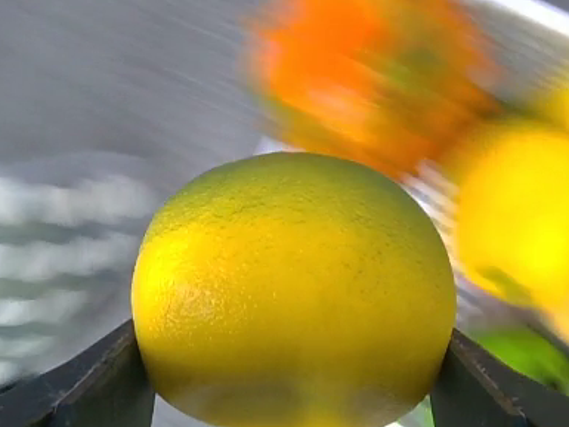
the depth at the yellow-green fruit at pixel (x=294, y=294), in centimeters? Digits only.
10.5
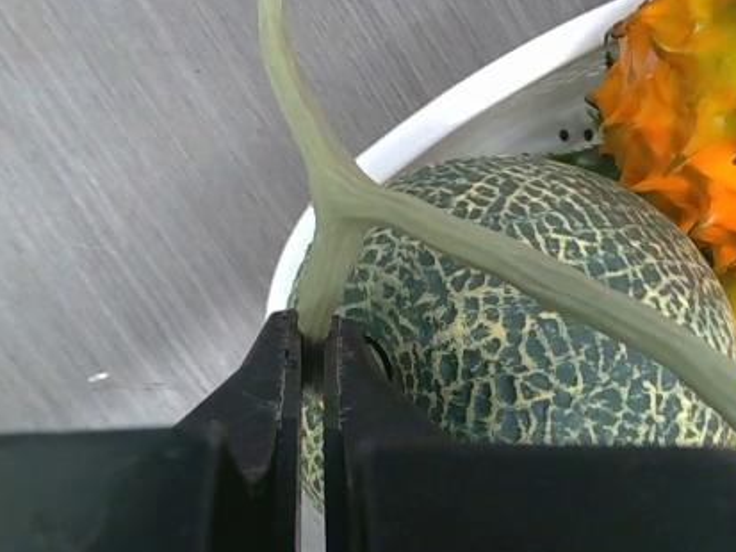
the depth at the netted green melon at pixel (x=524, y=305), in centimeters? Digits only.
14.5
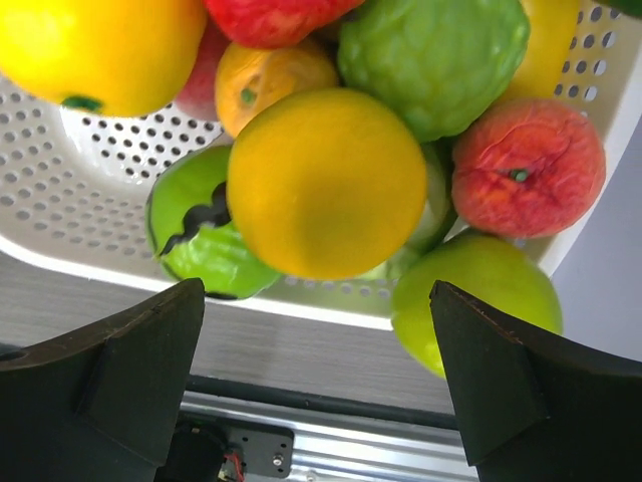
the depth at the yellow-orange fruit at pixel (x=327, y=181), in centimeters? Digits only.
13.7
